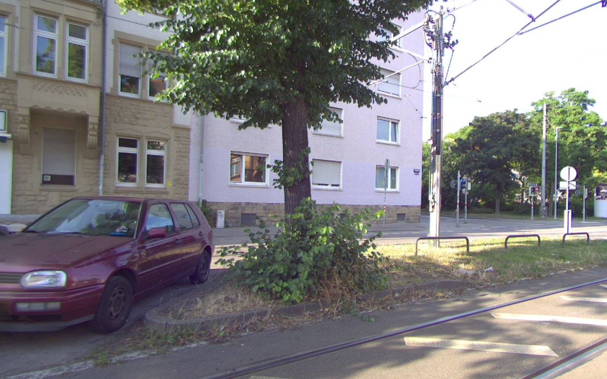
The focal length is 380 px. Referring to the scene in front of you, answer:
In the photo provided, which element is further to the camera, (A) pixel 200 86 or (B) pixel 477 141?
(B) pixel 477 141

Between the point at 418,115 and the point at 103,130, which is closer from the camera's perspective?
the point at 103,130

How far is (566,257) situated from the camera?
9005mm

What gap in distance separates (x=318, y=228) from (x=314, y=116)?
2.77 metres

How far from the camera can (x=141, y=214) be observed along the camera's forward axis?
503 cm

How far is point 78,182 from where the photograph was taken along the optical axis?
15.1 m

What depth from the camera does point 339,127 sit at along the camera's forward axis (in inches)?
853

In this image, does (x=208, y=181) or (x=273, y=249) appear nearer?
(x=273, y=249)

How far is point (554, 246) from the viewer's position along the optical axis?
10.9 meters

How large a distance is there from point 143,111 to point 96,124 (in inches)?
70.4

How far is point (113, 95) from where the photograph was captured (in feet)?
51.4

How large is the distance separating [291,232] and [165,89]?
109 inches

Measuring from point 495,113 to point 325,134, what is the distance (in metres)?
26.7

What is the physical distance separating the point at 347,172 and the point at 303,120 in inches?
607

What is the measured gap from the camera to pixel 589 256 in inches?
354

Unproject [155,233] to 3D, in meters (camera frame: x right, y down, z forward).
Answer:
(-1.85, 0.53, 4.93)

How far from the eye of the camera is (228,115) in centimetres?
665

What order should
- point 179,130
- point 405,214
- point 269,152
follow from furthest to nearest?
point 405,214 → point 269,152 → point 179,130

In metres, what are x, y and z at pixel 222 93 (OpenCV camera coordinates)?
(-0.96, -1.11, 4.68)

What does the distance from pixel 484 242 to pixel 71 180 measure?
49.3 feet

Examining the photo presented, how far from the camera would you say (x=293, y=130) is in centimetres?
566

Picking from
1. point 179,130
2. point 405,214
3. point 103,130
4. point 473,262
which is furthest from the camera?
point 405,214

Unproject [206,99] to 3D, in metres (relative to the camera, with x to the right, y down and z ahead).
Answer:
(-1.18, -1.06, 4.77)
